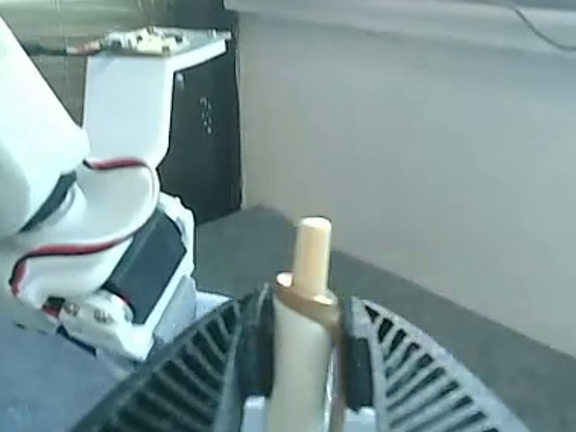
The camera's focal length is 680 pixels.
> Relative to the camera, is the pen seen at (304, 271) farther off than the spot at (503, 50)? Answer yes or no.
no
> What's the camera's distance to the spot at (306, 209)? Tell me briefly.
Somewhere near 804 millimetres.
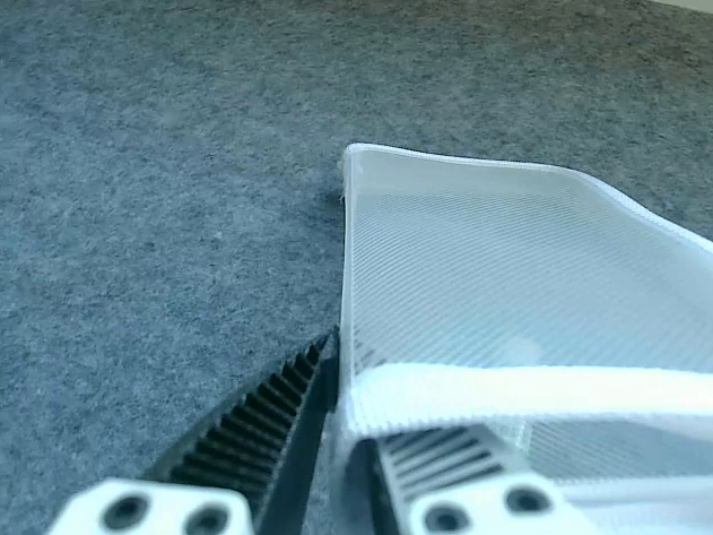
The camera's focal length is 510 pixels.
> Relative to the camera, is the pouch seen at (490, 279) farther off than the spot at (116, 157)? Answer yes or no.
no
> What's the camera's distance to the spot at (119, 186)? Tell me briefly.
Somewhere near 290 millimetres.
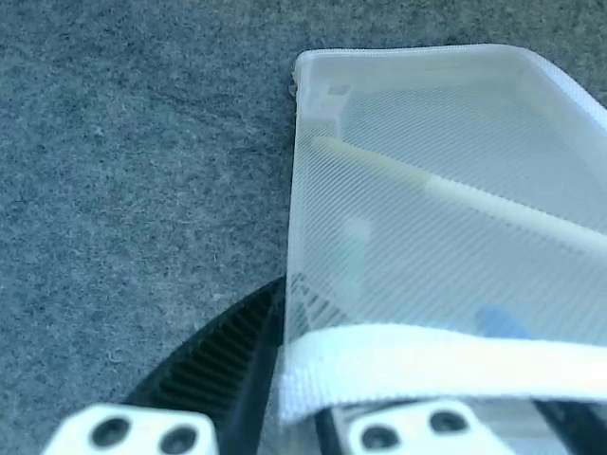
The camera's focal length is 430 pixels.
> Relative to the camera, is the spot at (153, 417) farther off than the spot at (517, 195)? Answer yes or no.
no
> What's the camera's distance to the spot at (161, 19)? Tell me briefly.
Somewhere near 252 millimetres.
